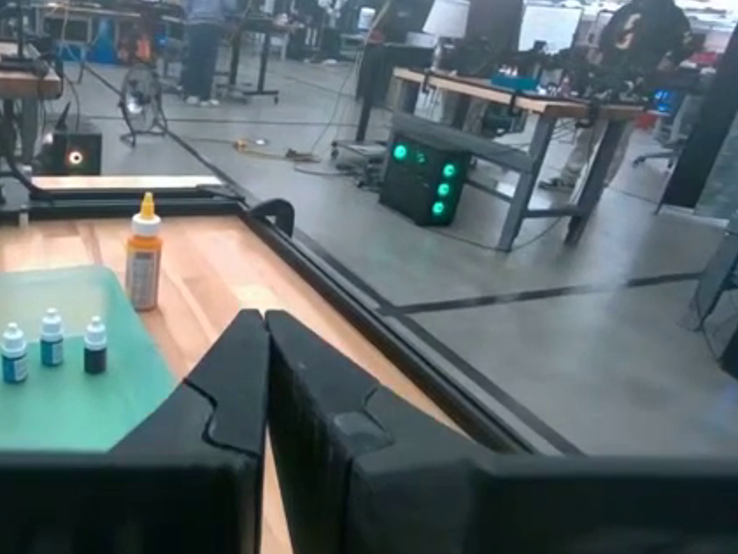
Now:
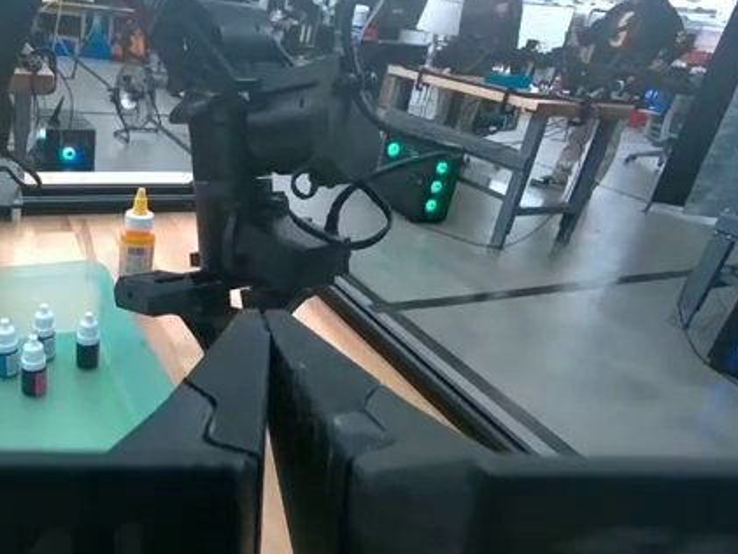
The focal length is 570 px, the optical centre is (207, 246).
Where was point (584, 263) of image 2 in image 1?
[593, 266]
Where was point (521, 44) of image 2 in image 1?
[525, 46]
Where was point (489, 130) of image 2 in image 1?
[497, 132]
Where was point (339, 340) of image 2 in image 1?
[344, 343]
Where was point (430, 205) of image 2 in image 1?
[437, 208]
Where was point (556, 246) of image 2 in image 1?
[565, 248]
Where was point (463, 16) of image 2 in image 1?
[469, 18]
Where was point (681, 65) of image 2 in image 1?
[690, 66]
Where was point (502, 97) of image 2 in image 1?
[509, 99]
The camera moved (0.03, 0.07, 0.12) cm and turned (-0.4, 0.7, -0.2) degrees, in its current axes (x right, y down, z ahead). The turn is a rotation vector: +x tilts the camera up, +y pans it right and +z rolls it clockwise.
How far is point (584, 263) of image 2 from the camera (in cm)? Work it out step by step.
Match in image 1: (593, 266)
Lens distortion: small
With the camera's turn undone = (593, 266) rotated by (0.4, -0.7, 0.2) degrees = (583, 263)
Shift in x = 583 − 584 = -1 px, too small to triangulate
Estimated depth ≈ 309.0 cm
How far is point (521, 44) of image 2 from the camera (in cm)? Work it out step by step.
Match in image 1: (525, 46)
Lens distortion: small
With the camera's turn undone = (525, 46) rotated by (0.4, -0.7, 0.2) degrees = (517, 44)
Shift in x = 517 − 521 = -4 px, too small to triangulate
Estimated depth ≈ 322.9 cm
